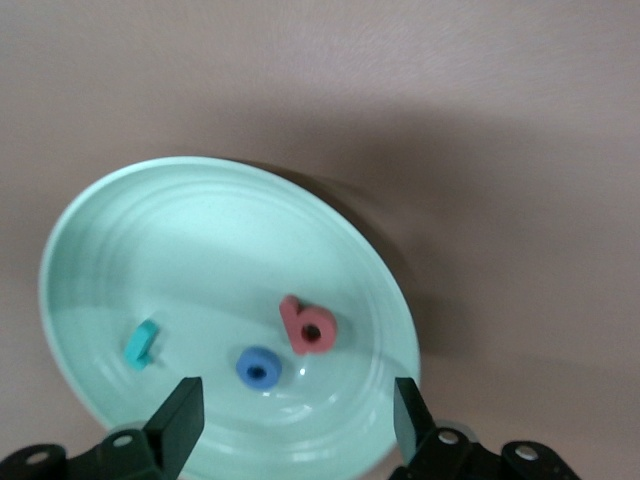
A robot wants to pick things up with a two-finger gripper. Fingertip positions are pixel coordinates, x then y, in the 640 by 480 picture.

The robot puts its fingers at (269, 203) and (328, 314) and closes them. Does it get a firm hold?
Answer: No

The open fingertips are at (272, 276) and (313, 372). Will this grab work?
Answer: Yes

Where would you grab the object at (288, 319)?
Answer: [[309, 282], [331, 363]]

